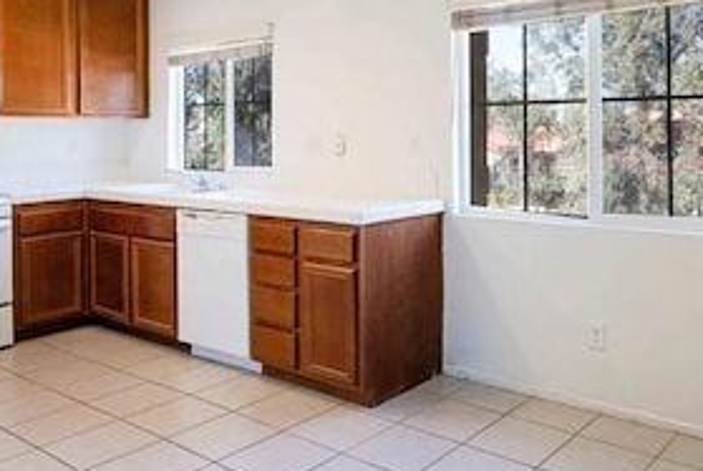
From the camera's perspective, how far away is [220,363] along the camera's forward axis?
418 cm

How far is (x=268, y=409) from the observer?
3522 millimetres

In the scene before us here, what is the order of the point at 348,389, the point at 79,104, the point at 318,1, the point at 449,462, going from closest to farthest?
the point at 449,462 → the point at 348,389 → the point at 318,1 → the point at 79,104

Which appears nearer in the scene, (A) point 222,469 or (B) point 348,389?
(A) point 222,469

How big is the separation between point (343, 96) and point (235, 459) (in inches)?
78.2

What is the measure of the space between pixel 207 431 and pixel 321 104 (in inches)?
73.7

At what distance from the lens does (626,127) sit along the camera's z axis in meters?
3.06

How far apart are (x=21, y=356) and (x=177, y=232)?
1.09 m

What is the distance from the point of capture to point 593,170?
10.4 ft

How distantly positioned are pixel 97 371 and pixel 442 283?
73.8 inches

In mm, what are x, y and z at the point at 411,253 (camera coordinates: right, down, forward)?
(306, 69, 3575)

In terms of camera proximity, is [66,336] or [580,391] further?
[66,336]

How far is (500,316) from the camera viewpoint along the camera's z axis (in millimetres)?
3561

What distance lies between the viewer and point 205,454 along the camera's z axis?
3.07 metres

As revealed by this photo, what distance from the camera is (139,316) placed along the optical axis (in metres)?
4.61

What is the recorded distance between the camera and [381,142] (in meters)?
3.93

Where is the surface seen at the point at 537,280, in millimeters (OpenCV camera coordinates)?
(876, 198, 3386)

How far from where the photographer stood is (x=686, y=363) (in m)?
2.97

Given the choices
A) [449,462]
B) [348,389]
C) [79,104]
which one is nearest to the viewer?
[449,462]

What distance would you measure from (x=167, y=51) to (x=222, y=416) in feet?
9.45

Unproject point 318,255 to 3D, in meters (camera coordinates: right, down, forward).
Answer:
(-0.14, 0.08, 3.52)

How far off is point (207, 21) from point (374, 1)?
1523 millimetres

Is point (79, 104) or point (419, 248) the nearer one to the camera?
point (419, 248)
